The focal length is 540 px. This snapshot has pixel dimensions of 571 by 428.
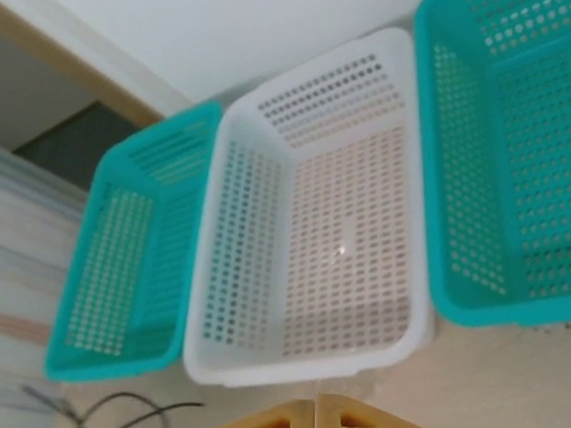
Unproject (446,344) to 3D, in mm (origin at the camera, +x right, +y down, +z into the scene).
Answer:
(148, 120, 483)

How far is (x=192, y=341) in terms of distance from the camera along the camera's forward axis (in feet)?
1.787

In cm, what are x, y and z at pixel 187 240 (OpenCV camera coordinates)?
(-14.2, 3.9, 79.2)

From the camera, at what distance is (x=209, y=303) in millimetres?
571

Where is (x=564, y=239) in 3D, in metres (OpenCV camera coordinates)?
(0.242, 0.022, 0.450)

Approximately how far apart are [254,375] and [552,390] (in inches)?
9.78

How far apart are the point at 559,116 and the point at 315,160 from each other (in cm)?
29.2

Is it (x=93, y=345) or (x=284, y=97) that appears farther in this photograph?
(x=93, y=345)

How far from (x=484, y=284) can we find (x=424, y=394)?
121mm

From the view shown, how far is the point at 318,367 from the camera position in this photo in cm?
43.5

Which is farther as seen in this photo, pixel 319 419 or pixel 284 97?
pixel 284 97

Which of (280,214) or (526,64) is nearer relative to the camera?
(526,64)

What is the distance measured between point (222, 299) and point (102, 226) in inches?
12.20

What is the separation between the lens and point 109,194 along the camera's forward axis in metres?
0.832

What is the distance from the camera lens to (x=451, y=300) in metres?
0.386

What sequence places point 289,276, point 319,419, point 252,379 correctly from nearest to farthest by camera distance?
point 319,419 < point 252,379 < point 289,276

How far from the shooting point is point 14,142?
3.540 metres

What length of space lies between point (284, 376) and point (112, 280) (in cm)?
42.0

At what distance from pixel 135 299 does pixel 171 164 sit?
0.208 meters

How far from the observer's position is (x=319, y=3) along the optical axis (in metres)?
0.678

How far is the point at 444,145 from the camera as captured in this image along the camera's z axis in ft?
1.530

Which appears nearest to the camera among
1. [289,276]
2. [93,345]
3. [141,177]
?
[289,276]

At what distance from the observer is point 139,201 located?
0.863 m
